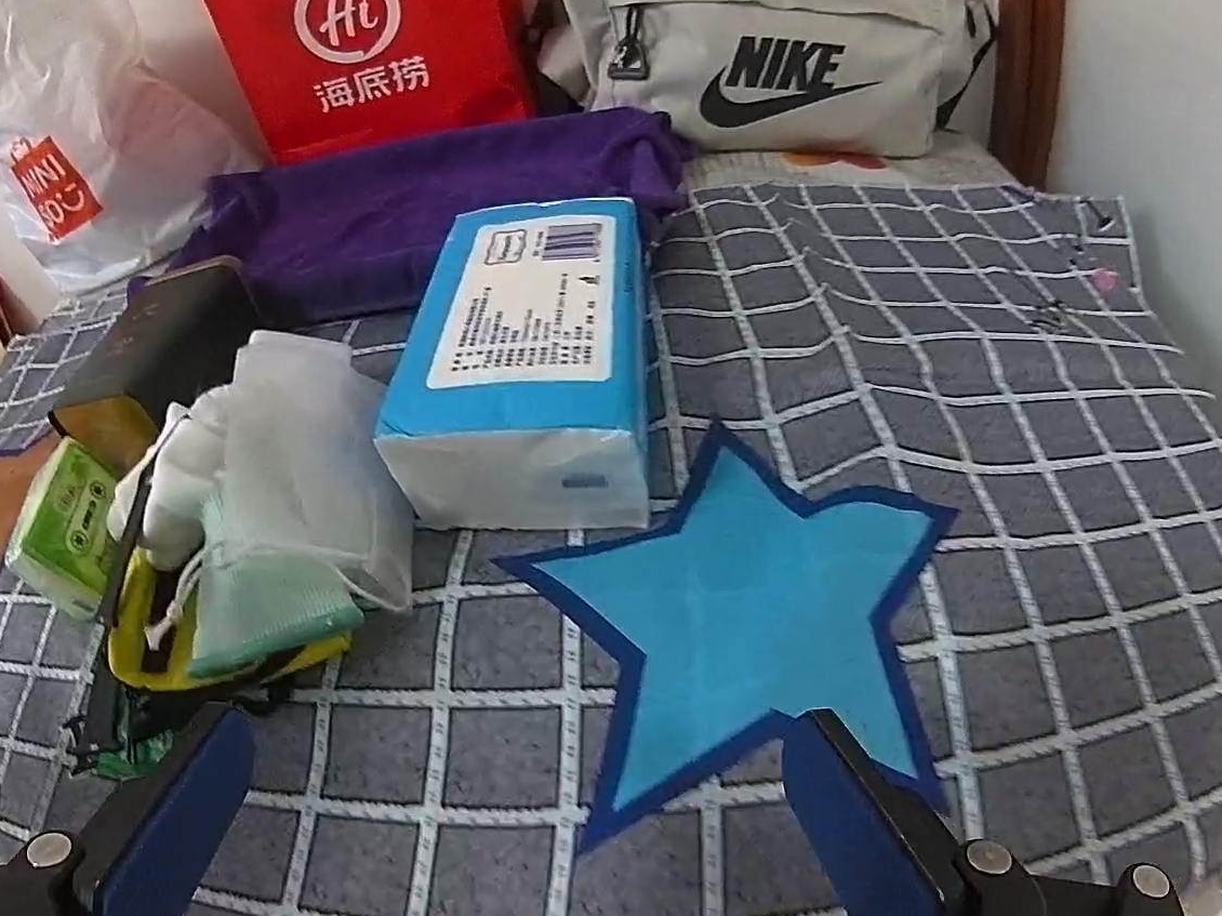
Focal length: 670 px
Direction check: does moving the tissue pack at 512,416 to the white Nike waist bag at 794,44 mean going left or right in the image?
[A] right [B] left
[A]
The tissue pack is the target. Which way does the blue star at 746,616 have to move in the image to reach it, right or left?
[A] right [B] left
[B]
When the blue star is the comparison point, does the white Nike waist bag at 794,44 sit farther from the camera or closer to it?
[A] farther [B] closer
[A]
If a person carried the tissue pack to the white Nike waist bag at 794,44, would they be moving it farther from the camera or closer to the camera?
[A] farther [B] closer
[A]
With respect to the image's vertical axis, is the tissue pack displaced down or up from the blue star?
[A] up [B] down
[A]
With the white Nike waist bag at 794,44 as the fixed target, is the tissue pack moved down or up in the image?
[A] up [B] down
[A]
